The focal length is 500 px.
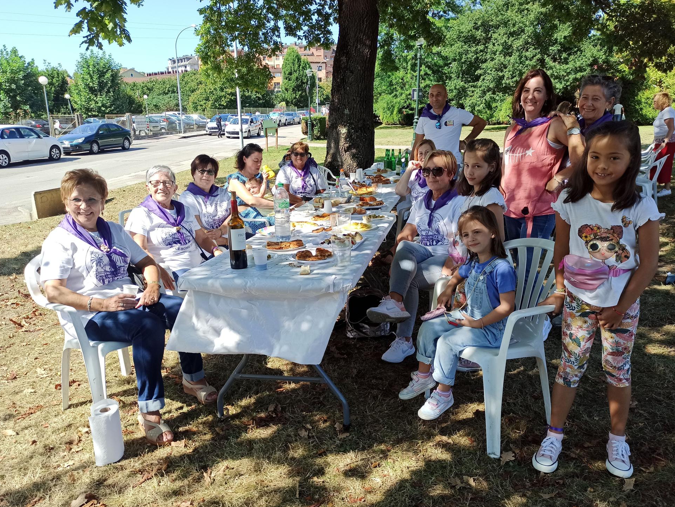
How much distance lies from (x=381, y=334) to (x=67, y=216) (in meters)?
2.52

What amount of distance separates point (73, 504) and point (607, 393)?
9.85 feet

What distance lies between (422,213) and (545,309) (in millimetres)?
1504

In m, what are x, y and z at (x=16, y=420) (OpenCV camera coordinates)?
(-2.09, 1.09, 3.28)

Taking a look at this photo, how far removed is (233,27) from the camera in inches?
419

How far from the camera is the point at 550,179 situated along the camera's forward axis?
3855 mm

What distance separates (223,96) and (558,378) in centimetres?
5823

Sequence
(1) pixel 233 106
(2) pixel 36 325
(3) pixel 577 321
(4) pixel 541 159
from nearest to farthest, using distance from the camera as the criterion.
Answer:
(3) pixel 577 321, (4) pixel 541 159, (2) pixel 36 325, (1) pixel 233 106

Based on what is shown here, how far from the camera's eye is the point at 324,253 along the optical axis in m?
3.08

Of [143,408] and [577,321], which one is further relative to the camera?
[143,408]

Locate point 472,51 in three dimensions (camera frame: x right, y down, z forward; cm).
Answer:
(804, -1199, 2998)

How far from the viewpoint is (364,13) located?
23.9ft

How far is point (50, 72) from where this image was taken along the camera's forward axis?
1750 inches

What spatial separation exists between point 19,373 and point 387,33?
1087 cm

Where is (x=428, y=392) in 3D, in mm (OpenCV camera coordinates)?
(583, 889, 3224)

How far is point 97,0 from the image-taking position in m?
5.83

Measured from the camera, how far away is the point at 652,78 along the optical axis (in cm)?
2400

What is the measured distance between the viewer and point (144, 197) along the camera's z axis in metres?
10.8

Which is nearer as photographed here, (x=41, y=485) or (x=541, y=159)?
(x=41, y=485)

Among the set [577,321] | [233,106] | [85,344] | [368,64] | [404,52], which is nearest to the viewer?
[577,321]

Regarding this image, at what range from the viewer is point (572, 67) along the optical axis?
27001 mm

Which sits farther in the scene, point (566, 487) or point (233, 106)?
point (233, 106)

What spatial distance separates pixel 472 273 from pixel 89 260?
2.29 metres
